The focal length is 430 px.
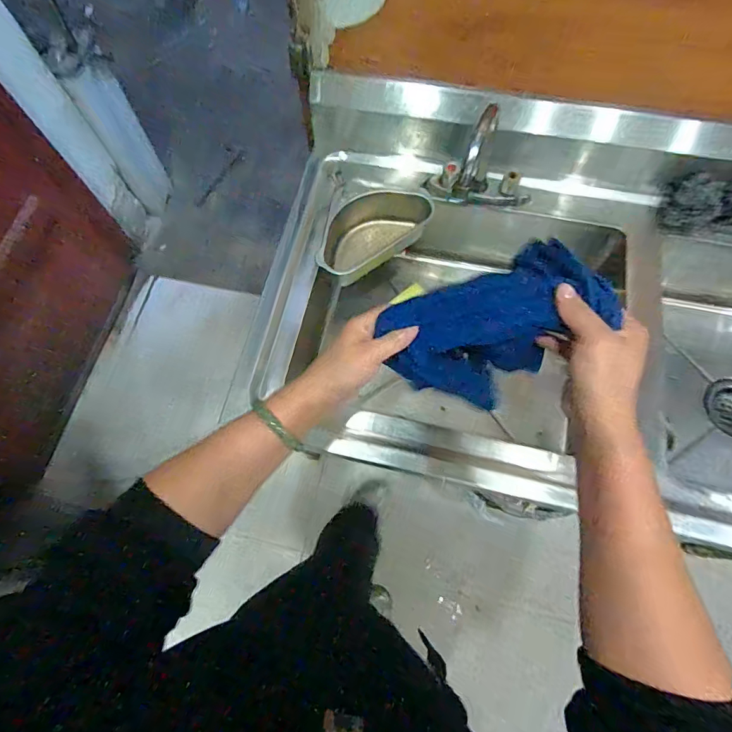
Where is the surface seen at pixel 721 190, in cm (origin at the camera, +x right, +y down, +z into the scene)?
(56.6, -28.1, 71.5)

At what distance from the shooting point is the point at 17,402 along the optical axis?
0.785 ft

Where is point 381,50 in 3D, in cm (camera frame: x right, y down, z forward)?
(2.1, -48.0, 64.2)

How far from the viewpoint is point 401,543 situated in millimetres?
1286

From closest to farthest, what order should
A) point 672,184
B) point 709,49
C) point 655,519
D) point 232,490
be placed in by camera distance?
point 655,519 < point 232,490 < point 709,49 < point 672,184

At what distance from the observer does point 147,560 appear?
1.087ft

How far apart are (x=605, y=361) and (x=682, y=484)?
2.392ft

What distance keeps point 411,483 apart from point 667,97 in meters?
1.019

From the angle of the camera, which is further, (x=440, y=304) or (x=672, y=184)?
(x=672, y=184)

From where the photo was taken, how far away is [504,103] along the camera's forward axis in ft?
2.290

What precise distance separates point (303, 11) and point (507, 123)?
364mm

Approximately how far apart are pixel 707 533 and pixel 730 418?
0.711 feet

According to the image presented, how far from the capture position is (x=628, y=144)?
732 millimetres

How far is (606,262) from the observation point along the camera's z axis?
769mm

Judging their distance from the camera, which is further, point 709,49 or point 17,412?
point 709,49

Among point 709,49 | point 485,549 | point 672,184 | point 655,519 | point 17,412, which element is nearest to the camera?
point 17,412

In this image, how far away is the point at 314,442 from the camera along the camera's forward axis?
50.40 inches

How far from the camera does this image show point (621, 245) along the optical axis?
0.746m

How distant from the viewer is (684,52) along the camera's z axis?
652 mm

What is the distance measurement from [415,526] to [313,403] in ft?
3.303

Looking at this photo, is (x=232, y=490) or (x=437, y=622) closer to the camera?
(x=232, y=490)

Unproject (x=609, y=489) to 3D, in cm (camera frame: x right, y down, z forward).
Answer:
(17.5, 8.9, 32.5)

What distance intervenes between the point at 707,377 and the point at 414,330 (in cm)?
77.1
